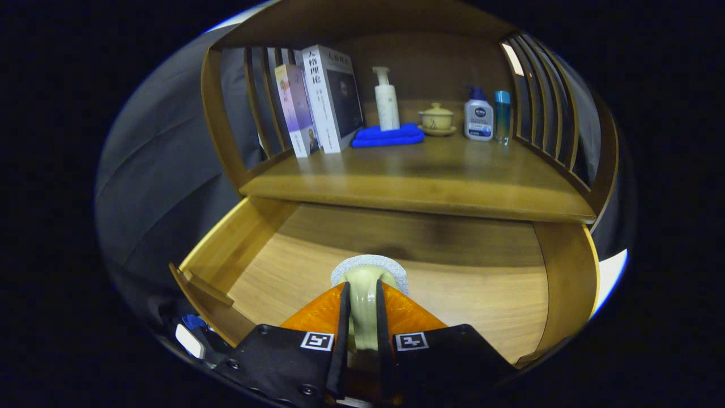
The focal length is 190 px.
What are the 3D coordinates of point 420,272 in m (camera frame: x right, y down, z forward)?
(0.068, 0.090, 0.221)

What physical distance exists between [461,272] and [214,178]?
94.8 centimetres

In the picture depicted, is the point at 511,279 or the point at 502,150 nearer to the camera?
the point at 511,279

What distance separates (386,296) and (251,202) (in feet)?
0.92

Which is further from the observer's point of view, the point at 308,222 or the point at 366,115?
the point at 366,115

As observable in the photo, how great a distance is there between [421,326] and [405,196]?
0.428 feet

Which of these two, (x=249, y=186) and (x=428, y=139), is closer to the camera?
(x=249, y=186)

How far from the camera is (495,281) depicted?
0.18 metres

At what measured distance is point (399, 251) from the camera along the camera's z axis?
0.26m

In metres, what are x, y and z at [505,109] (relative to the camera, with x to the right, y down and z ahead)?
(0.281, -0.239, 0.240)

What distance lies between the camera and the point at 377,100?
0.32 meters

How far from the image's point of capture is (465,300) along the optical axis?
172 mm

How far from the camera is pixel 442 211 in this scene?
0.530 ft

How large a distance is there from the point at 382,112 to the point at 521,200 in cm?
31.9

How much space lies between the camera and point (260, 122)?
10.92 inches

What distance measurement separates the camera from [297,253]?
28.1 centimetres

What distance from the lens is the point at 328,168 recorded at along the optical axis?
26.7 centimetres

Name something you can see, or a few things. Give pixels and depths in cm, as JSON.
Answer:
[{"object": "saucer", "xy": [437, 131], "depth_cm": 33.1}, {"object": "white pump bottle", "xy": [387, 101], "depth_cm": 30.9}, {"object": "folded blue cloth", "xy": [387, 135], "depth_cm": 31.6}, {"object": "wooden drawer", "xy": [272, 227], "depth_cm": 32.7}, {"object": "white-and-blue bottle", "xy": [479, 118], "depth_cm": 27.6}, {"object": "countertop", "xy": [430, 175], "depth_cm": 20.3}]
